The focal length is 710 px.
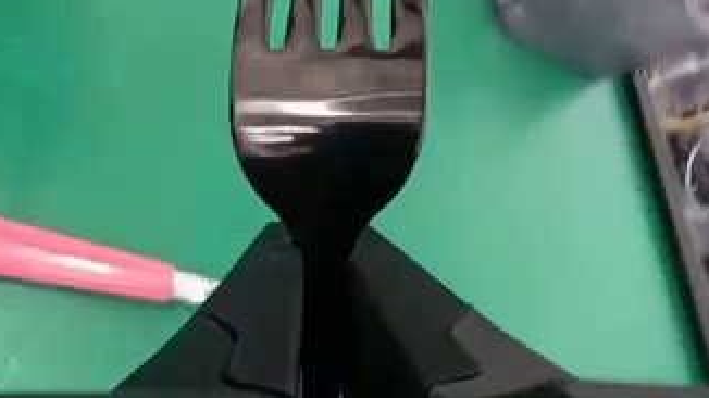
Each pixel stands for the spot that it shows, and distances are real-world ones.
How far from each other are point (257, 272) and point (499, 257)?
1.053ft

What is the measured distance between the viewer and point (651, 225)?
20.47 inches

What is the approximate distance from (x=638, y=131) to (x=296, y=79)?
1.664 ft

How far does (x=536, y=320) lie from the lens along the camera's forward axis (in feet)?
1.311

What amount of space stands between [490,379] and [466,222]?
0.323m

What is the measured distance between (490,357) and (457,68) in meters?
0.370

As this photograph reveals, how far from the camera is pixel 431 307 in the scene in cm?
7.9

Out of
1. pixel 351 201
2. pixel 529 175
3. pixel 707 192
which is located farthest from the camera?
pixel 707 192

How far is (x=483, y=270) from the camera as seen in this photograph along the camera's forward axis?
1.255 feet

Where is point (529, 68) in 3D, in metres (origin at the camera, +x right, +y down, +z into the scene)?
(0.113, -0.087, 0.482)

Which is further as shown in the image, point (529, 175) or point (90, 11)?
point (529, 175)

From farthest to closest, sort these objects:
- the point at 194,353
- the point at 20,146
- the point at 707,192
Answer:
1. the point at 707,192
2. the point at 20,146
3. the point at 194,353

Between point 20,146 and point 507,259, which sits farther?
point 507,259

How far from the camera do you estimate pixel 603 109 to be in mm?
530

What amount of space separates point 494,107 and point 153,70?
23.3 centimetres

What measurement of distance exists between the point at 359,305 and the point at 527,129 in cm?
38.9

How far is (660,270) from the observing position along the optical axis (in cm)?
50.6

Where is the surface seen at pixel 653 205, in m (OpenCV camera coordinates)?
(0.205, 0.002, 0.532)

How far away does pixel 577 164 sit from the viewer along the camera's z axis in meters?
0.484

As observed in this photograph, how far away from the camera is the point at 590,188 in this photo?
0.484 metres

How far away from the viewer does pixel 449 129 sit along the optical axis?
1.315 ft

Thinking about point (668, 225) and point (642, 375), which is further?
point (668, 225)

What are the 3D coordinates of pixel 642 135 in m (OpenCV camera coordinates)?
(0.208, -0.048, 0.553)
